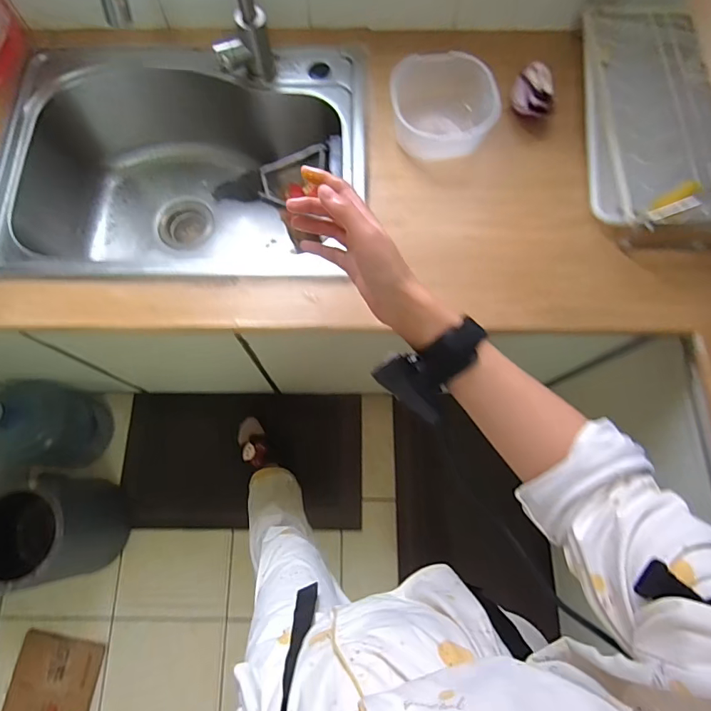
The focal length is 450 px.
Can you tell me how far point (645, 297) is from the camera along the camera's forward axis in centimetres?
64.1

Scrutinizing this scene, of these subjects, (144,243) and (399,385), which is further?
(144,243)

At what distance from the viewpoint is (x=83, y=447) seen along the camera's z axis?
3.599 feet

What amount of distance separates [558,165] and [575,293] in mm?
206

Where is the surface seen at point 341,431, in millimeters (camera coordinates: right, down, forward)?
(-42, 218, 1296)

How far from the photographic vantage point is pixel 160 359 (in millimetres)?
1203

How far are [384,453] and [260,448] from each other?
0.35m

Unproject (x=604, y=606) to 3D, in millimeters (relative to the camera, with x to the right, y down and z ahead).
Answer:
(159, 160, 296)

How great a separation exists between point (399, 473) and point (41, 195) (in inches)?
40.60

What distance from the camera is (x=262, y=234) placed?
2.866 feet

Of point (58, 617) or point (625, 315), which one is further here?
point (58, 617)

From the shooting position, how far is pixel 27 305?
611 mm

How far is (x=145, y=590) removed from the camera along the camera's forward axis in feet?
3.91

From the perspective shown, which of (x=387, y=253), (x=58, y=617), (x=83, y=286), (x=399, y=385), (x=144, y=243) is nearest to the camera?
(x=387, y=253)

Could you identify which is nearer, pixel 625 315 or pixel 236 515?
pixel 625 315

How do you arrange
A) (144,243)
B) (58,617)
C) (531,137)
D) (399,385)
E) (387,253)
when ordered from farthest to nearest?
(58,617), (144,243), (531,137), (399,385), (387,253)

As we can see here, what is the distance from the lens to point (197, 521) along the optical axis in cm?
122.5

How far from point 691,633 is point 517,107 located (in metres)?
0.71

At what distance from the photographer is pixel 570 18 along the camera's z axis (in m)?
0.75

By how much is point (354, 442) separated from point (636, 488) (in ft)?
3.30

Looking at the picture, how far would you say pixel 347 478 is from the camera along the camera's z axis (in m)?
1.28

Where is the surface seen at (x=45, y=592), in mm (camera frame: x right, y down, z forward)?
(-775, 590, 1106)

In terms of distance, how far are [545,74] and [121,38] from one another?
0.71 metres
